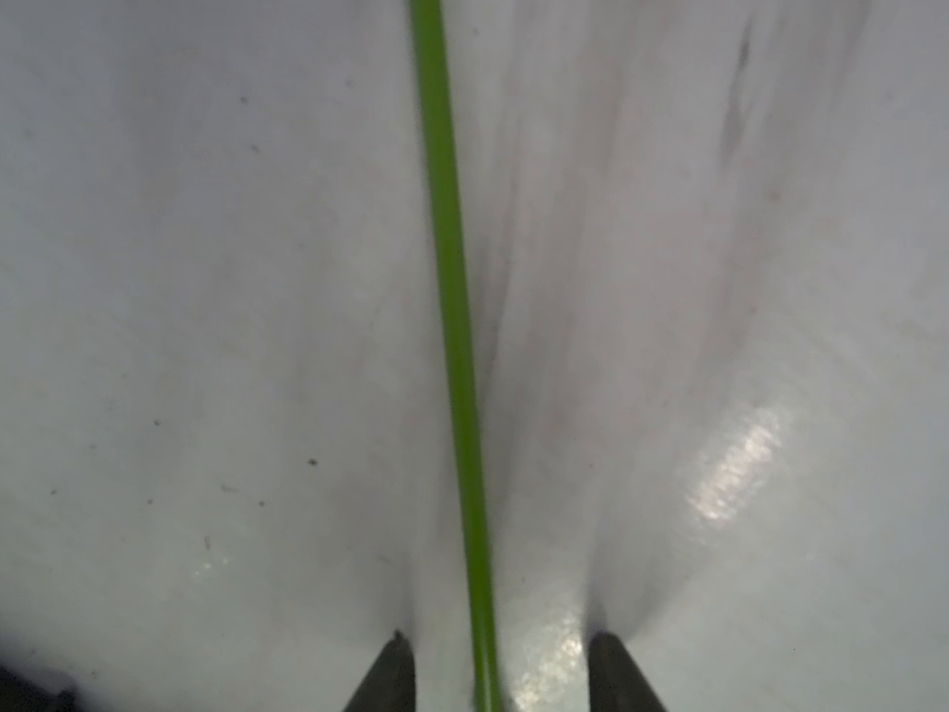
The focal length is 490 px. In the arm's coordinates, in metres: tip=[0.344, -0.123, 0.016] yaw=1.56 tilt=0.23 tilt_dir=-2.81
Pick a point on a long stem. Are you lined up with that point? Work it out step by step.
Long stem: pixel (425, 3)
Going straight down, the gripper lands at: (502, 647)
Gap right in the image ≈ -0.012 m
Gap up in the image ≈ 0.105 m
Image right, in the arm's axes = (cos(yaw), sin(yaw)) = (cos(1.56), sin(1.56)) = (0.011, 1.000)
Image up, in the arm's axes = (-sin(yaw), cos(yaw)) = (-1.000, 0.011)
Move = gap right × image right + gap up × image up = -0.012 × (0.011, 1.000) + 0.105 × (-1.000, 0.011) = (-0.105, -0.011) m
Goal = tip + move = (0.344, -0.123) + (-0.105, -0.011) = (0.239, -0.134) m
Length of the move = √((-0.105)² + (-0.011)²) = 0.106 m
Lined up (within 0.02 m)? 0.106 ≥ 0.02, so no
